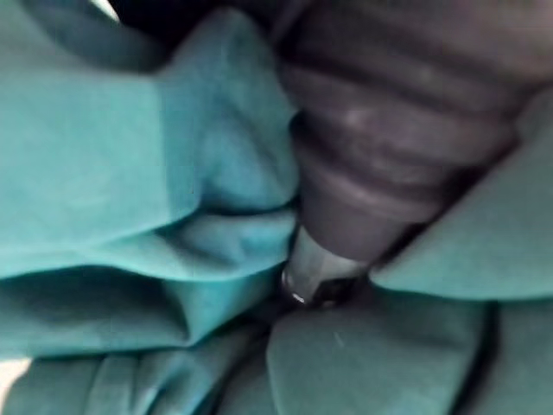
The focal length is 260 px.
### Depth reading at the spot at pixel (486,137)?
0.051 metres.

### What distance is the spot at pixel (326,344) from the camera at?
0.069 metres.

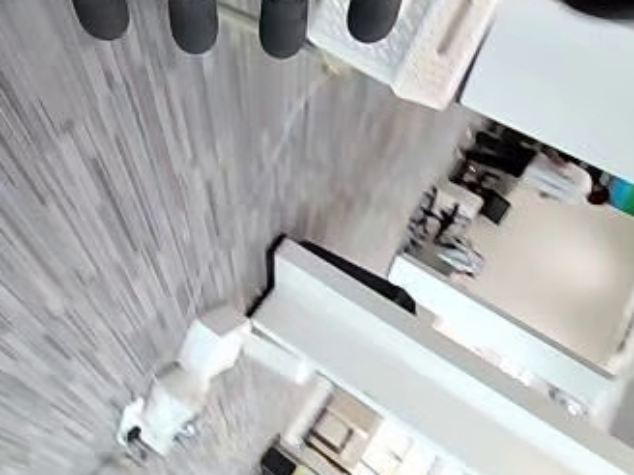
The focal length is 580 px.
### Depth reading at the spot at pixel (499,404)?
2.300 metres.

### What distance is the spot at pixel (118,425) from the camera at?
1.994 metres.

